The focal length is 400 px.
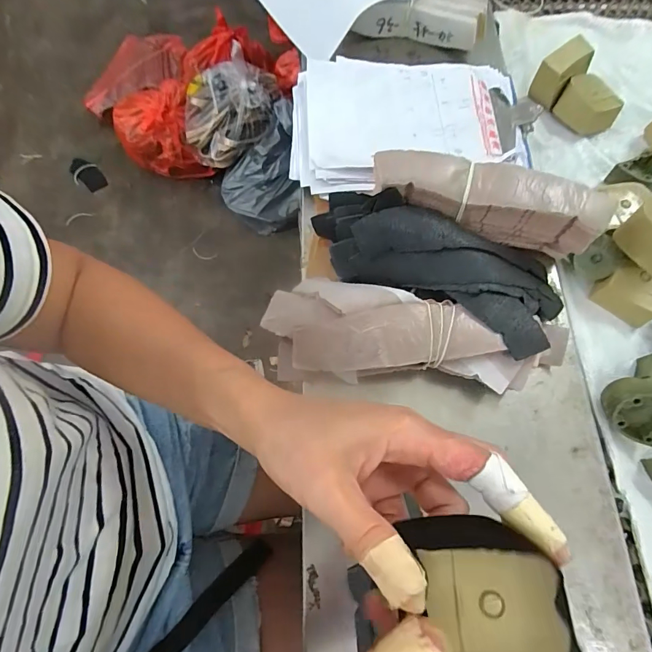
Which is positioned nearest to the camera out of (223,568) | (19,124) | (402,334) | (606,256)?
(402,334)

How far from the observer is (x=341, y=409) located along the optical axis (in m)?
0.19

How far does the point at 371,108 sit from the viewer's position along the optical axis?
393 mm

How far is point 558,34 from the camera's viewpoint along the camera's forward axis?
48.5cm

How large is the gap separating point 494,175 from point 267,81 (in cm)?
102.0

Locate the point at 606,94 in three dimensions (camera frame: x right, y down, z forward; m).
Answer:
(0.307, -0.254, 0.435)

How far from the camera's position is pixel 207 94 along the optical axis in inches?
43.75

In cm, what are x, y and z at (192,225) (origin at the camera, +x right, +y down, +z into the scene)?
(-41.7, -31.5, 124.1)

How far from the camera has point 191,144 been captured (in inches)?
45.76

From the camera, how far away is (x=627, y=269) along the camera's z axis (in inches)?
14.05

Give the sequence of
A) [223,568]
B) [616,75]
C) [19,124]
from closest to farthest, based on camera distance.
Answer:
[223,568] → [616,75] → [19,124]

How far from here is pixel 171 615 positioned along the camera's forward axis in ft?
1.19

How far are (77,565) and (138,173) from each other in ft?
4.21

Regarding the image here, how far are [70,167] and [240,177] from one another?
617 millimetres

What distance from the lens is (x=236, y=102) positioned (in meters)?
1.11

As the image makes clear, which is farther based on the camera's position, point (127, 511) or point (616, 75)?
point (616, 75)

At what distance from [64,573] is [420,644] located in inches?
8.71

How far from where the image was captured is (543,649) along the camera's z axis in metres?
0.14

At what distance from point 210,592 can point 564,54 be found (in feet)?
2.16

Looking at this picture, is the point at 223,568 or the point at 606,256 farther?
the point at 223,568

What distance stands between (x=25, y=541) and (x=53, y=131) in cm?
160.9

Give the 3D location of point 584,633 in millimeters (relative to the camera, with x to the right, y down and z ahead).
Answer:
(176, 209, 270)

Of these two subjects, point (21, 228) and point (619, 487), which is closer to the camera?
point (21, 228)
